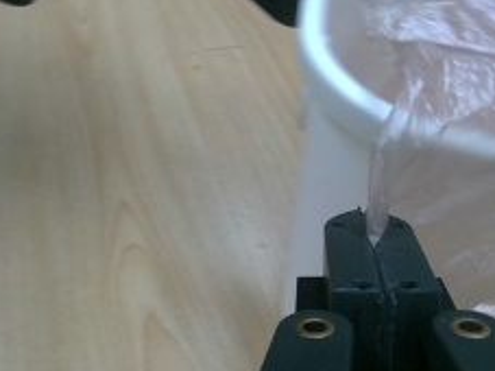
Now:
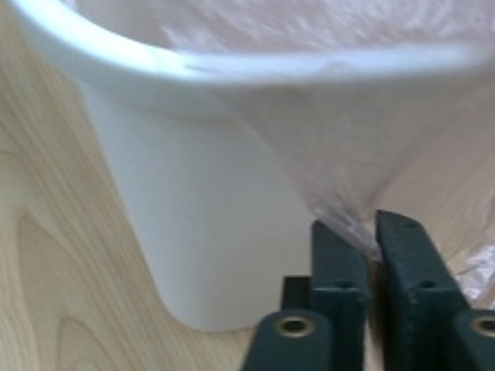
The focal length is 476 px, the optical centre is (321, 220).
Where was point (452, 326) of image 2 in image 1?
on the gripper
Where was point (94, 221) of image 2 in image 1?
[216, 328]
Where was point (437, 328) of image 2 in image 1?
on the gripper
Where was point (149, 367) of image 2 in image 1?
out of view
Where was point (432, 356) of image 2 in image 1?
on the gripper
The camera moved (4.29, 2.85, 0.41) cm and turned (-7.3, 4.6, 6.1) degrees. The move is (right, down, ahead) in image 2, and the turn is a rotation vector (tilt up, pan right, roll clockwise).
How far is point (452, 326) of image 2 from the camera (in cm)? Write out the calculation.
Same point in image 1: it moves with the camera, so can't triangulate
Depth by eye ≈ 7.0 cm
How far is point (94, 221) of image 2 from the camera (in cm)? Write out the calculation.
Same point in image 1: (216, 328)
Lens distortion: small
Corrected for the turn = (216, 328) rotated by (7.3, -4.6, -6.1) degrees = (187, 280)
Disparity in x = 187 − 94 = 93 px
Pixels from centre = 187 − 321 = -134 px
Depth = (focal length × move right − pixels from centre × move ahead) / disparity = (476 × 4.29 − (-134) × 0.41) / 93 = (2042.04 − (-54.94)) / 93 = 2096.98 / 93 = 22.5 cm
